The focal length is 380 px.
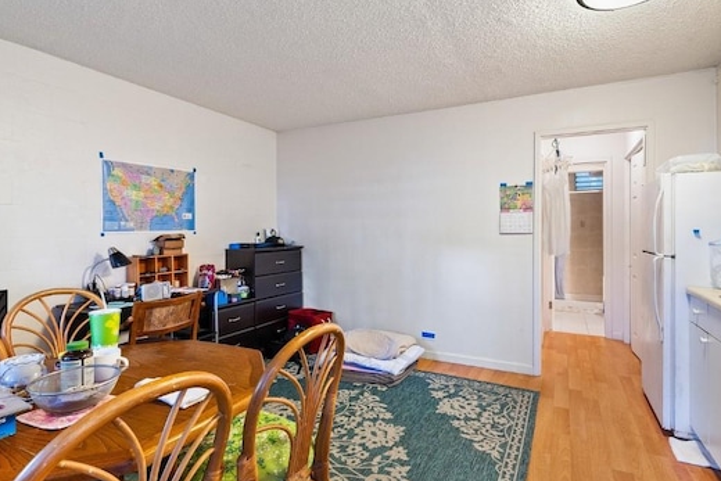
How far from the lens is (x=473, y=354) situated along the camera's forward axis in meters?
3.49

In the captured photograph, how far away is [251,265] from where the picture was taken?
3704 millimetres

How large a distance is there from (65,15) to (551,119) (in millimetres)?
3361

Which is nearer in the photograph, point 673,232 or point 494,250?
point 673,232

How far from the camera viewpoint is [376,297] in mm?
3974

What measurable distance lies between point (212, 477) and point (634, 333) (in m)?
4.08

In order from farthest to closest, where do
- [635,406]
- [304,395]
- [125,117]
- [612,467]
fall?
[125,117], [635,406], [612,467], [304,395]

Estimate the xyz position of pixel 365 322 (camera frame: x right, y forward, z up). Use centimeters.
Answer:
(6, 403, -86)

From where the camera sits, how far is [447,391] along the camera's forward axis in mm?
2941

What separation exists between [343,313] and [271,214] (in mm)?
1435

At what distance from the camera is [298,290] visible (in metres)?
4.27

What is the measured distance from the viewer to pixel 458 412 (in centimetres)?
261

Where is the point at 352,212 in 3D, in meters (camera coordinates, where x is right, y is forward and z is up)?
(-0.07, 4.08, 0.30)

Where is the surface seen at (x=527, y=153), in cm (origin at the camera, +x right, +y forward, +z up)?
(145, 322, 76)

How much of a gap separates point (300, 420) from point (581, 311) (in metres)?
5.84

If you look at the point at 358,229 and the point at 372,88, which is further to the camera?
the point at 358,229

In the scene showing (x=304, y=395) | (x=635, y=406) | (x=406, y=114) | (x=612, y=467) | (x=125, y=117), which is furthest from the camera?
(x=406, y=114)

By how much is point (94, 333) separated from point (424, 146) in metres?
3.05

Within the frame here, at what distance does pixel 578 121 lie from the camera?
3.03 meters

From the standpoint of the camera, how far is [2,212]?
7.90ft

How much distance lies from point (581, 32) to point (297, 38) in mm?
1674

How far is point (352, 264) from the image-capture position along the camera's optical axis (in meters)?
4.11

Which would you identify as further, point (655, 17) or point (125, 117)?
point (125, 117)
